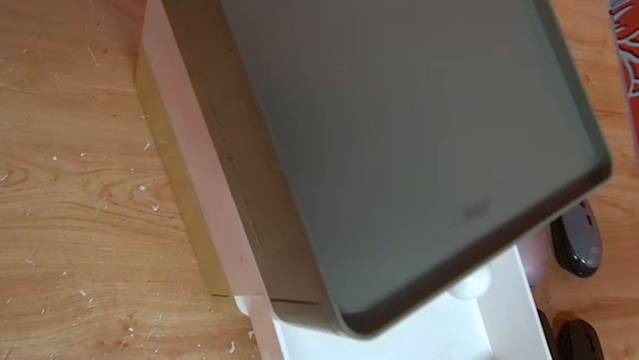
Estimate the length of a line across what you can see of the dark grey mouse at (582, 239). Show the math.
Real size ~ 6.2 cm
Edges: (552, 246), (600, 235)
Size in pixels = sqrt((600 - 552)**2 + (246 - 235)**2) = 49 px
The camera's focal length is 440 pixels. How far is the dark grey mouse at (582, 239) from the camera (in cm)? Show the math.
Distance = focal length * real size / size in pixels = 440 * 6.2 / 49 = 55.7 cm
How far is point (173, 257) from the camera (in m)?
0.35
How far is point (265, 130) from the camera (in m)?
0.17
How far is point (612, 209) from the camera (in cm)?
60.3
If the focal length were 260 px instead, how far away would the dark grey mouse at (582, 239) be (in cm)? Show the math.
Distance = focal length * real size / size in pixels = 260 * 6.2 / 49 = 32.9 cm
